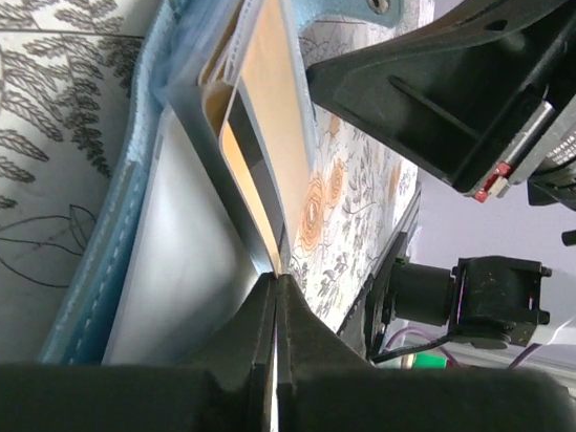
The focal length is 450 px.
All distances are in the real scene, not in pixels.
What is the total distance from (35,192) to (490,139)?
17.9 centimetres

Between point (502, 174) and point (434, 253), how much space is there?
2.007 feet

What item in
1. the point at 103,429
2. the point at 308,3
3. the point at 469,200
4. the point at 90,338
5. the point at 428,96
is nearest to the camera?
the point at 103,429

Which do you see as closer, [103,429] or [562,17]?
[103,429]

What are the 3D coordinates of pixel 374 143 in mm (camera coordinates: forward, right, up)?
(354, 67, 57)

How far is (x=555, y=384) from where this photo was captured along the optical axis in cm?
3.3

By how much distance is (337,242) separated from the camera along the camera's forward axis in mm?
290

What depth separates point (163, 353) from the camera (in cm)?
10.0

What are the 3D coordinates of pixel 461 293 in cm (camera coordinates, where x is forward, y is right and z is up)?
(45.4, 17.5, -7.8)

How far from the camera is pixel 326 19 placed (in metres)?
0.215

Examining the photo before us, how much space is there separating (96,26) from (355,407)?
0.286ft

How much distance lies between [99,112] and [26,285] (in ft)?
0.121

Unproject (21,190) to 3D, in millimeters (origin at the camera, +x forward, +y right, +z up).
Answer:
(78, -47, 4)

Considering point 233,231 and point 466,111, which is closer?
point 233,231

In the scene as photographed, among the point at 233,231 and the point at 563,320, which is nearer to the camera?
the point at 233,231

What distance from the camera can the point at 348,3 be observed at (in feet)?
0.554

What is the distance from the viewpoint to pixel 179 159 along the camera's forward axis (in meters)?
0.099

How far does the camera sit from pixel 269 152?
0.130 metres

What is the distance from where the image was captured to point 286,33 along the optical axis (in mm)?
129

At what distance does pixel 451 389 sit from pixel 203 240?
0.086 m

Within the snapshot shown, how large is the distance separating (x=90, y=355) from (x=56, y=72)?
5.3cm

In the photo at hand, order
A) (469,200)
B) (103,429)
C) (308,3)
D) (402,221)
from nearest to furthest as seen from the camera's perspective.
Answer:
(103,429) < (308,3) < (402,221) < (469,200)

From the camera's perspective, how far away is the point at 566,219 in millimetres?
684
